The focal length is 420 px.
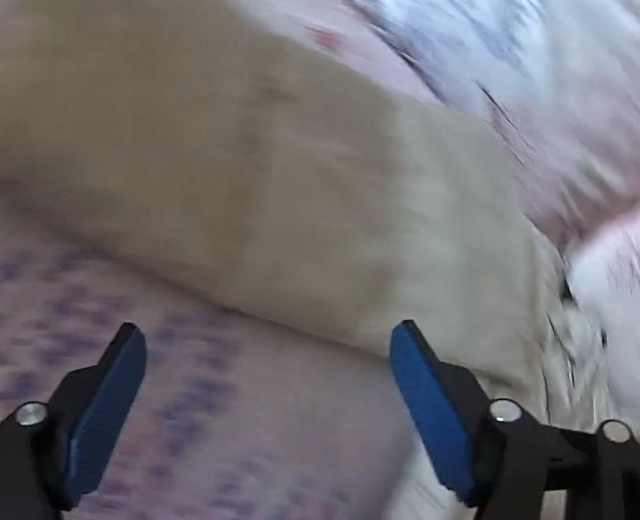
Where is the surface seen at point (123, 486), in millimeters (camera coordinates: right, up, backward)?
(-64, -80, -118)

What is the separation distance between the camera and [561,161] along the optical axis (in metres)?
0.443

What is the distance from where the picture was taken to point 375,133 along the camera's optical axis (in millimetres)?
228

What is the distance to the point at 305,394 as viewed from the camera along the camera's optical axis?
0.604 feet

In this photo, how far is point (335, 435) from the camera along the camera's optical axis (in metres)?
0.189

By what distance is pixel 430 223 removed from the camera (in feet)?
0.761

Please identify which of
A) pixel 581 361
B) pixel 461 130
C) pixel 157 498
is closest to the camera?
pixel 157 498

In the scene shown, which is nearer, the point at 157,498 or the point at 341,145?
the point at 157,498

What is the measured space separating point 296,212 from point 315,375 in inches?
3.00

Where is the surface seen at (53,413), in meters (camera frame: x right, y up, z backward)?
(-0.051, -0.032, -0.067)

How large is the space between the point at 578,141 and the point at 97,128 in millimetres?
506

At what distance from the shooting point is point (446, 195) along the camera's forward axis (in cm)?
24.5

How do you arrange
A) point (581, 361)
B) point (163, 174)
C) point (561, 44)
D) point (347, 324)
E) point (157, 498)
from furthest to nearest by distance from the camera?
point (581, 361)
point (561, 44)
point (347, 324)
point (163, 174)
point (157, 498)

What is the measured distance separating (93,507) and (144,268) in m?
0.092

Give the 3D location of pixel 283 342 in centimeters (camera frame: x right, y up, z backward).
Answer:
(-1.6, -3.7, -18.5)

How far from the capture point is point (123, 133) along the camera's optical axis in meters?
0.137

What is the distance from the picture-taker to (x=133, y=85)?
0.138 m

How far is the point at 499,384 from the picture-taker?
232mm

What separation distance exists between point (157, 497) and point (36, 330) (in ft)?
0.239

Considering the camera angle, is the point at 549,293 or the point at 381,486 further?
the point at 549,293

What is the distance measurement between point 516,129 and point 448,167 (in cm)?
24.8

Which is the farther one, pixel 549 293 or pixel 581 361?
pixel 581 361

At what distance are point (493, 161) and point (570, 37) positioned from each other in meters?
0.258
